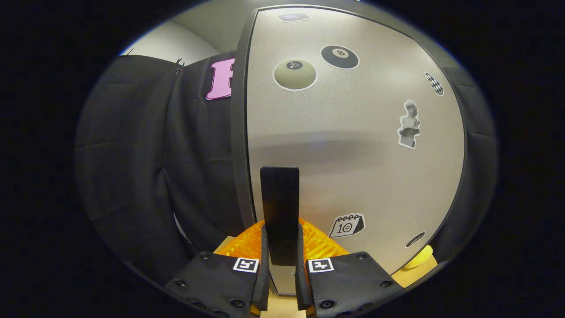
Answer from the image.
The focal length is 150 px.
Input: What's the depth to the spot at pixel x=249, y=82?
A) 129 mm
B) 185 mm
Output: A
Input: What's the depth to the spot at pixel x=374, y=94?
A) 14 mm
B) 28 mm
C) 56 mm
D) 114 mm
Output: D
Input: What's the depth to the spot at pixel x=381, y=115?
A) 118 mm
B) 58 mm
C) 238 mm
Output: A
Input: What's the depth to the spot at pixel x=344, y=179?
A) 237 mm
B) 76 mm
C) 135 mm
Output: C
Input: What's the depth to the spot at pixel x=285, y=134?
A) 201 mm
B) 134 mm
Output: B
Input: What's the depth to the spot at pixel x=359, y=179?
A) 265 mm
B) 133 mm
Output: B
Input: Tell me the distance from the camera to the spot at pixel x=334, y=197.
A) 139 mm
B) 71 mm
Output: A
